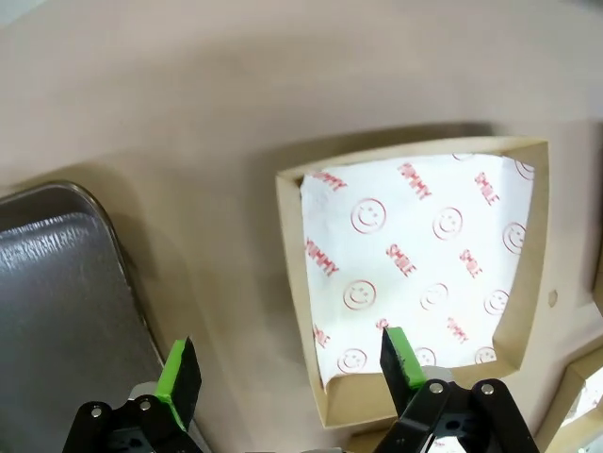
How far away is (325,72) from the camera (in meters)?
0.147

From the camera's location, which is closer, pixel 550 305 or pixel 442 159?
pixel 442 159

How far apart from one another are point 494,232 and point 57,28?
0.878 feet

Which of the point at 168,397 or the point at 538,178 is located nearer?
the point at 168,397

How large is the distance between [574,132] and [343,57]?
6.24 inches

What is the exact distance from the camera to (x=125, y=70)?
0.139 metres

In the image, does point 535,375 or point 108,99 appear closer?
point 108,99

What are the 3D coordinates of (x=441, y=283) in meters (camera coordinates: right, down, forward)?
(0.085, 0.029, 0.186)

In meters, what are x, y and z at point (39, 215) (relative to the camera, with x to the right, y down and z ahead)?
(-0.137, -0.010, 0.147)

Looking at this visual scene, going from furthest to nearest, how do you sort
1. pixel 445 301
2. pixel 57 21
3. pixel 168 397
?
pixel 445 301 > pixel 57 21 > pixel 168 397

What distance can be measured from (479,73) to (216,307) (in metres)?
0.191

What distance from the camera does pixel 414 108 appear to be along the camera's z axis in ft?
0.505

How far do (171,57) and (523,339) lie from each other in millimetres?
252

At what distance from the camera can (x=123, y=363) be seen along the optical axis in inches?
7.33

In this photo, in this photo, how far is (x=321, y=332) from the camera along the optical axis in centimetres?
18.9

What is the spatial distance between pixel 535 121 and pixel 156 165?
8.30 inches

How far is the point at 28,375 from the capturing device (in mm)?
189

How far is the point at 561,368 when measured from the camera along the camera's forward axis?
229mm

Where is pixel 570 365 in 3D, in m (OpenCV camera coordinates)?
(0.255, 0.122, 0.225)

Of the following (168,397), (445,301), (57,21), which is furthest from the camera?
(445,301)

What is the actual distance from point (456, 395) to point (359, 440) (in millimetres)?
160

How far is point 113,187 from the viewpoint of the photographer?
0.157 meters

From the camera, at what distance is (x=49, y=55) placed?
130mm
